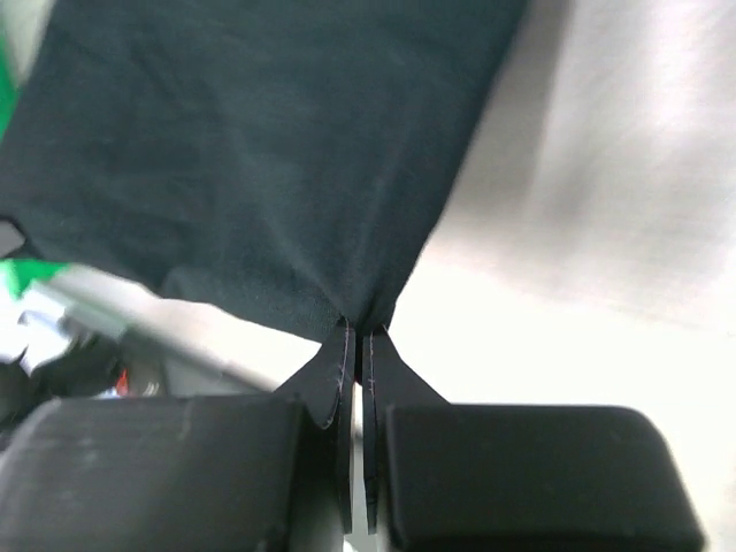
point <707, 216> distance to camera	6.3 inches
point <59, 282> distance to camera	21.3 inches
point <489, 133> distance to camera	7.7 inches
